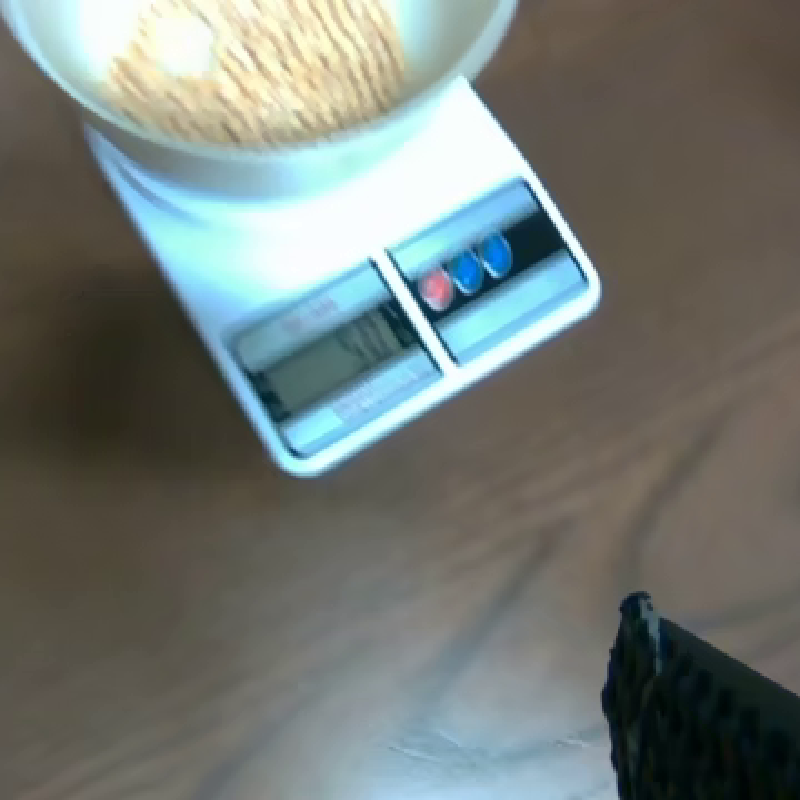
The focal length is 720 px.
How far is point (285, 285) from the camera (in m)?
0.285
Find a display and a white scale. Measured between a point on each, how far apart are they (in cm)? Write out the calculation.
Display: at (370, 341), depth ≈ 28.6 cm
White scale: at (374, 290), depth ≈ 28.8 cm
Gap across the image ≈ 2.1 cm
Depth gap = 28.8 - 28.6 = 0.2 cm
Straight-line distance = sqrt(gap across the image^2 + depth gap^2) = sqrt(2.1^2 + 0.2^2) = 2.1 cm
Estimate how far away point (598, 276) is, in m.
0.315
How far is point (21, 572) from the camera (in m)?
0.278
